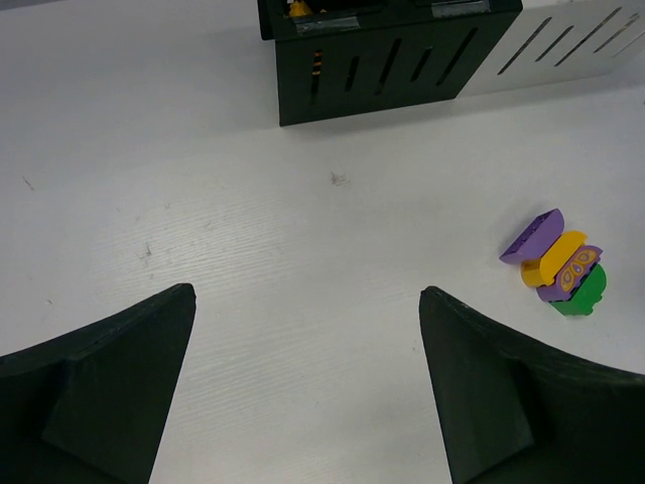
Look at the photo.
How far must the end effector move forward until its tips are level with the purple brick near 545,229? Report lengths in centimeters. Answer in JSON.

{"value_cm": 16.4}

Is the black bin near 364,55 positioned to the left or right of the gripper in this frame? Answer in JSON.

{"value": "right"}

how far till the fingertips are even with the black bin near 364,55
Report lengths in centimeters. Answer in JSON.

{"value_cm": 22.8}

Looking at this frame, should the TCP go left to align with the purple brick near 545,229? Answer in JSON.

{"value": false}

